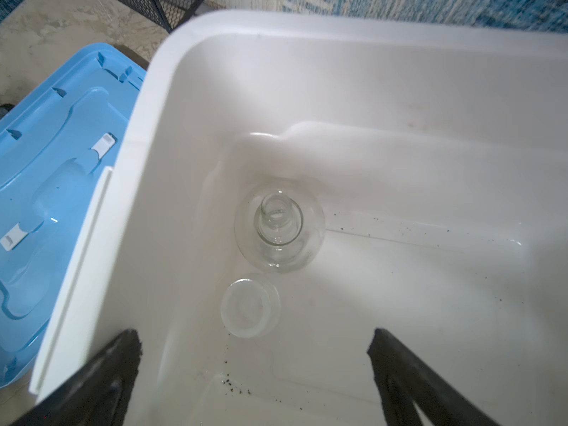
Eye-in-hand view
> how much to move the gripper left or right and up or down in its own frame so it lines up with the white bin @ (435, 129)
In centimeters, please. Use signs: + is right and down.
[+10.3, -6.5]
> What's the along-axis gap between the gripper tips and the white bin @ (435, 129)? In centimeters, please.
7.7
